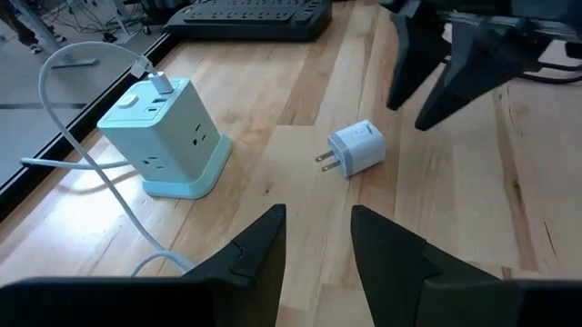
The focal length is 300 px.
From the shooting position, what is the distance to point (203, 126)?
28.0 cm

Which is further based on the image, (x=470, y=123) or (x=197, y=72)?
(x=197, y=72)

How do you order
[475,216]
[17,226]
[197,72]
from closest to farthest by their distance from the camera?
[475,216] < [17,226] < [197,72]

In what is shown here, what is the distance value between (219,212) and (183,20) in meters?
0.410

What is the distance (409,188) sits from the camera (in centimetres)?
24.0

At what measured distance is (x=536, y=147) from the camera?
0.785 feet

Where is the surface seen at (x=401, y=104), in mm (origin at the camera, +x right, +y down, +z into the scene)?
(96, -55, 262)

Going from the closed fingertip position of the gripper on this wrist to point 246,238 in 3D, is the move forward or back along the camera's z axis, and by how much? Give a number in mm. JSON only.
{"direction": "back", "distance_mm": 33}

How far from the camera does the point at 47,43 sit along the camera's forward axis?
304.3cm

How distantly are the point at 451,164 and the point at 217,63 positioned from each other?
0.368m

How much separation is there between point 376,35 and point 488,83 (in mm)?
251

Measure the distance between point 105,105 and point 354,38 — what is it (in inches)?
14.70

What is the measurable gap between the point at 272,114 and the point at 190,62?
0.232m

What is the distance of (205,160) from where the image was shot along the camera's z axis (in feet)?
0.935

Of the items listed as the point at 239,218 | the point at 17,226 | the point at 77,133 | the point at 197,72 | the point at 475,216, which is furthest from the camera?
the point at 197,72

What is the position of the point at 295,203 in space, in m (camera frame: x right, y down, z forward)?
(0.002, 0.032, 0.254)

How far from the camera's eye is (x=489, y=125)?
265 millimetres

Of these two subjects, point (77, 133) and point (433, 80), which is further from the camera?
point (77, 133)

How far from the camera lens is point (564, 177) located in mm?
218

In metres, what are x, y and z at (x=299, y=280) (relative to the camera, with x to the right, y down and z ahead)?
(0.005, 0.081, 0.210)

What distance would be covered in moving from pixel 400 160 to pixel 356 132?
50 mm

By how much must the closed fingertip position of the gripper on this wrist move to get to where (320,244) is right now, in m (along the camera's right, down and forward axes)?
(0.011, 0.041, 0.114)

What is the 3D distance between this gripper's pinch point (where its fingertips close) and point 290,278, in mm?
120

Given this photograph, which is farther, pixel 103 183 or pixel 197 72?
pixel 197 72

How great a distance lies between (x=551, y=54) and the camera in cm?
31.2

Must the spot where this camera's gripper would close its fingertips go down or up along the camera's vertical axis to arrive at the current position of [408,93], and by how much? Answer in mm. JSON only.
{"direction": "up", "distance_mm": 83}

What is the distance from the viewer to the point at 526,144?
0.799 ft
